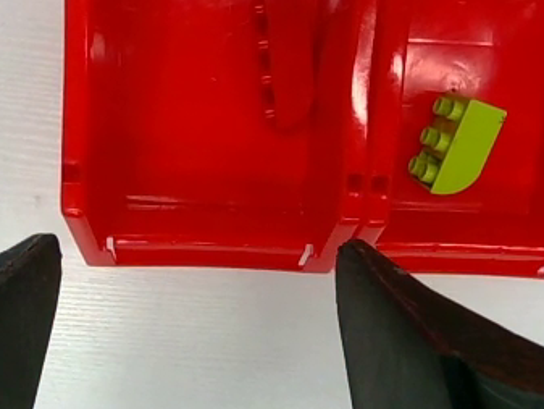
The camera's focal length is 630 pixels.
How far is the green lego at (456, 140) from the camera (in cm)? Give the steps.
Actual span ≈ 4.7 cm
Edges: (434, 193), (475, 100)
Span in the image = √((475 - 434)² + (193 - 100)²) = 102 px
Depth = focal length × actual span / span in the image = 630 × 4.7 / 102 = 29.0 cm
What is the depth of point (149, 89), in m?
0.314
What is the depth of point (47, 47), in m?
0.314
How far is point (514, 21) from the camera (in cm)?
31.0
